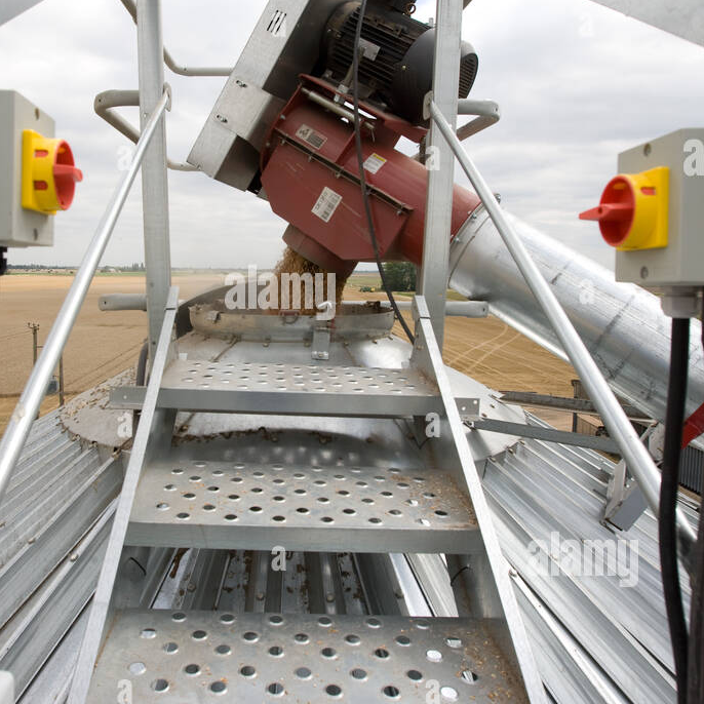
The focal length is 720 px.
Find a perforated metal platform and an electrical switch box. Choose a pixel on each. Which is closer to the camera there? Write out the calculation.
Perforated metal platform: pixel (305, 678), depth ≈ 96.4 cm
Electrical switch box: pixel (693, 208), depth ≈ 69.6 cm
Depths: 69.6 < 96.4
Answer: electrical switch box
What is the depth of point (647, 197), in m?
0.72
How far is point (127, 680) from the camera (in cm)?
94.4
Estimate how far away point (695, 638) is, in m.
0.74
